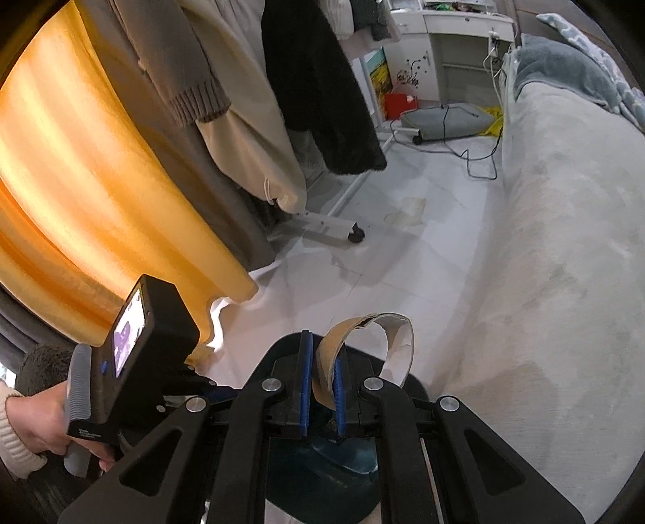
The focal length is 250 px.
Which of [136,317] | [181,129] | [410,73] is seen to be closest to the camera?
[136,317]

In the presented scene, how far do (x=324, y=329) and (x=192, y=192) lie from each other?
478mm

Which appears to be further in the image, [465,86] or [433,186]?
[465,86]

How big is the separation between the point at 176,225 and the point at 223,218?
0.147 metres

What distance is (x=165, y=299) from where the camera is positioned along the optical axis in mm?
130

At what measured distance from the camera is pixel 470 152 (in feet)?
2.769

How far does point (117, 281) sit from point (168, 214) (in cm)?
19.6

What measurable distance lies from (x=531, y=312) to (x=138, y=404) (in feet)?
0.865

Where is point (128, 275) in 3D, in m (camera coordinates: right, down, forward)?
(-0.447, 0.010, 0.448)

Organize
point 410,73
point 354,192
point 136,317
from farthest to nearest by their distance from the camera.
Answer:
1. point 410,73
2. point 354,192
3. point 136,317

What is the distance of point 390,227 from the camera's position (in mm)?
749

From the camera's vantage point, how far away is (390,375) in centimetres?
12.2

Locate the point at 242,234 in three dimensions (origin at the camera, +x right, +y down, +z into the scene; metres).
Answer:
(-0.224, -0.102, 0.674)

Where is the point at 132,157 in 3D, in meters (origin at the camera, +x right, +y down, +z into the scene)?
(-0.372, -0.223, 0.342)

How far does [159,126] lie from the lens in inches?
14.71

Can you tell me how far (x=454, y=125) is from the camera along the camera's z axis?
0.886 meters

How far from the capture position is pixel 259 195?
551mm

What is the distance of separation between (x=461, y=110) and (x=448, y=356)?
116.0 cm

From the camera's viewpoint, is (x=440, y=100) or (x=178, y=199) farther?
(x=440, y=100)

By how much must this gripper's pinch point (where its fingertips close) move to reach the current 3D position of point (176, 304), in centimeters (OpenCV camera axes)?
(-8.9, -1.6, 0.3)

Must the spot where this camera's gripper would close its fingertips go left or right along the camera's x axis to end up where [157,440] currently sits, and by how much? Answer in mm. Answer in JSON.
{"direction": "left", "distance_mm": 46}

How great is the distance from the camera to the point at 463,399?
147 mm

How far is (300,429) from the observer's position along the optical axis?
6.3 cm

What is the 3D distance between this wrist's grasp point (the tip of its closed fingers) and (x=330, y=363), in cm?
3.4

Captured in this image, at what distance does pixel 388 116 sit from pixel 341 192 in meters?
0.696

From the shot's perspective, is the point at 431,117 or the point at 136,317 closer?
the point at 136,317

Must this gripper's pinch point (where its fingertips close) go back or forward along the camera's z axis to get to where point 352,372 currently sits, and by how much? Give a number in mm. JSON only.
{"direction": "back", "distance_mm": 43}
